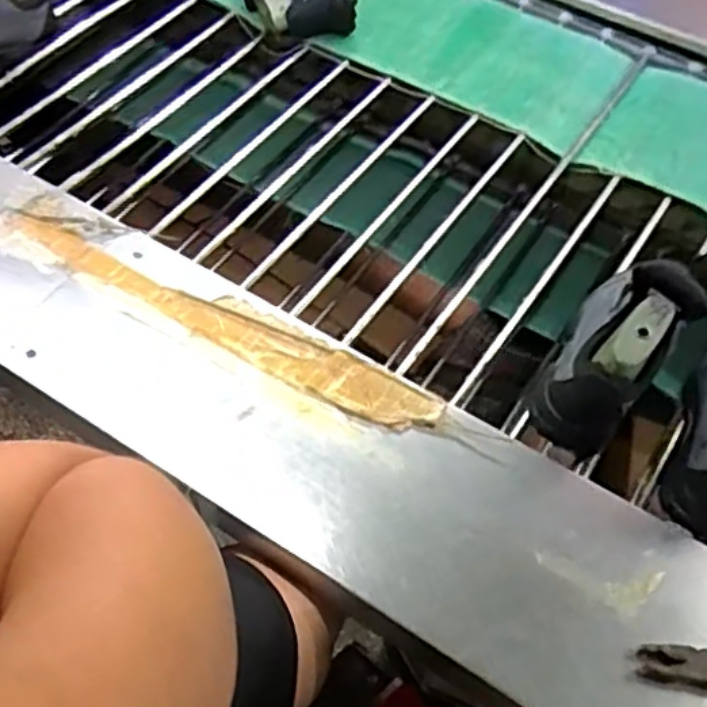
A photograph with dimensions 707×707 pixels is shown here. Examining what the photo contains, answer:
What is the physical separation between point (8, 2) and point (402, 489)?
905mm

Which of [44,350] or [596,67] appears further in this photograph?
[596,67]

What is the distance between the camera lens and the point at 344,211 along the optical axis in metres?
1.570

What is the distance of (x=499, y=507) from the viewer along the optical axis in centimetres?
76.0

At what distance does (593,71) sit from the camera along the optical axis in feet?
4.539

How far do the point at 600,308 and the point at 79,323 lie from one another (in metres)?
0.575

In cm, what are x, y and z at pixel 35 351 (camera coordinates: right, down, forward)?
(-34.2, 0.0, 77.3)

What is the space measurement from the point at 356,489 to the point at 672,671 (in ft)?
1.021

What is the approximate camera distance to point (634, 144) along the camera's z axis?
1.275 meters

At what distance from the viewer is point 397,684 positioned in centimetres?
110.9

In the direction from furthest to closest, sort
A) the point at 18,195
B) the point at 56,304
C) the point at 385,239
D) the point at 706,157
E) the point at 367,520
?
the point at 385,239 → the point at 706,157 → the point at 18,195 → the point at 56,304 → the point at 367,520

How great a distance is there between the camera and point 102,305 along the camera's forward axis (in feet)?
2.727

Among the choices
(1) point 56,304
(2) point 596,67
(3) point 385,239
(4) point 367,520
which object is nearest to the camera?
(4) point 367,520

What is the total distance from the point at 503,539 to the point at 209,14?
1.077m

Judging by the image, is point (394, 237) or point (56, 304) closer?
point (56, 304)

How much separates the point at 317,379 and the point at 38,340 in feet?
0.997

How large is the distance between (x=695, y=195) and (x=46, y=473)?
1.126 m

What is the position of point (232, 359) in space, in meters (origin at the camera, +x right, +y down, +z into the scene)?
(-0.135, 0.011, 0.811)

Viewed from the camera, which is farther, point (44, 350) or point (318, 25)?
point (318, 25)

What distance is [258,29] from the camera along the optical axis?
1.332 meters

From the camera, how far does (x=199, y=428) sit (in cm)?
76.3

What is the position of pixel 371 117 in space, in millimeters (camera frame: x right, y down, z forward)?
(19, -484, 1726)

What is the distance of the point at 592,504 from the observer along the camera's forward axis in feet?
2.585
